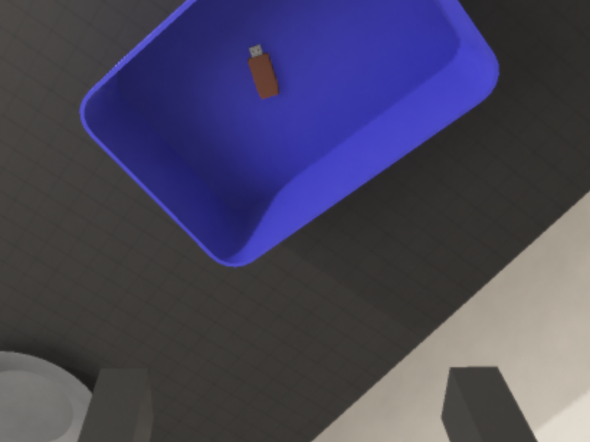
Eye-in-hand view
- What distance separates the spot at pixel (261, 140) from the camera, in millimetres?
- 427 mm
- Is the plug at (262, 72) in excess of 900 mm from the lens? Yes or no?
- No
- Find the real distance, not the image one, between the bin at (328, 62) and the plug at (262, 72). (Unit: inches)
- 1.8 in
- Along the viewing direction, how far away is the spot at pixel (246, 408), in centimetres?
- 55.2 cm
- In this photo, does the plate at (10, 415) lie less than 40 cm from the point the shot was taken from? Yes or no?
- No
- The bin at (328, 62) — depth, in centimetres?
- 40.1 cm
